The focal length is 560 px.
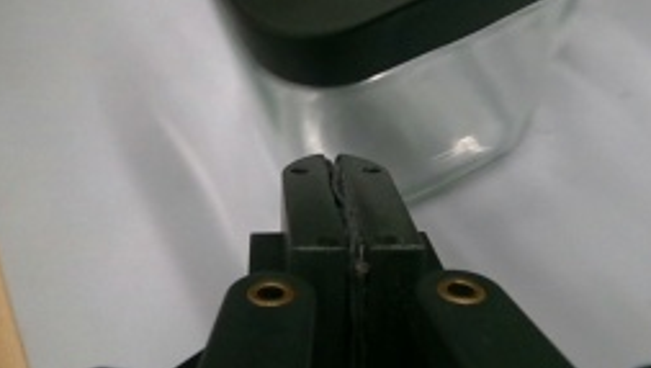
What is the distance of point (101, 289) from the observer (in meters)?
0.16

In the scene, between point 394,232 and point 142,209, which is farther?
point 142,209

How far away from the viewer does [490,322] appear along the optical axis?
66 mm

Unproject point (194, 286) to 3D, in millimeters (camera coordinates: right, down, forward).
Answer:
(-37, 29, 158)

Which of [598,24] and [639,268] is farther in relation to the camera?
[598,24]

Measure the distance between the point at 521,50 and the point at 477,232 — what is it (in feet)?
0.21

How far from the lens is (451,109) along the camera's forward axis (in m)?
0.17

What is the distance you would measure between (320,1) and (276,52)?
0.01 meters

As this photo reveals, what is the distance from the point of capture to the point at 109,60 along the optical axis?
20.0 centimetres

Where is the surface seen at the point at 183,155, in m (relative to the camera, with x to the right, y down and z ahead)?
(-0.046, -0.009, 0.178)

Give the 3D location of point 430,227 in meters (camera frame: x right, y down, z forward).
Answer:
(0.029, 0.012, 0.161)

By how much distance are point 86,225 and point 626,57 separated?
17.7 cm

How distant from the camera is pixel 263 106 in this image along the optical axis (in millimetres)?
182

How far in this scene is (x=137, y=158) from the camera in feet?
0.59

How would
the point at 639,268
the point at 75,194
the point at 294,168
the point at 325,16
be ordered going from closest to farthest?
the point at 325,16, the point at 294,168, the point at 639,268, the point at 75,194

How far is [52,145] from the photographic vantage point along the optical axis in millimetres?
185

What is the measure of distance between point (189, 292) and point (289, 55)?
0.09 meters

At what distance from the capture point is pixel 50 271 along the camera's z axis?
0.16 metres

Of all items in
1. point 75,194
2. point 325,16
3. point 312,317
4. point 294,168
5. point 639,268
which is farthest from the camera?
point 75,194

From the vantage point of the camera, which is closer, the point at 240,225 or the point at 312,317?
the point at 312,317

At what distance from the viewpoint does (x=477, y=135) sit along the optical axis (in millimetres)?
171

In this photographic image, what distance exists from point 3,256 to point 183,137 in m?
0.07

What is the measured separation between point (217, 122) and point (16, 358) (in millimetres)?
92
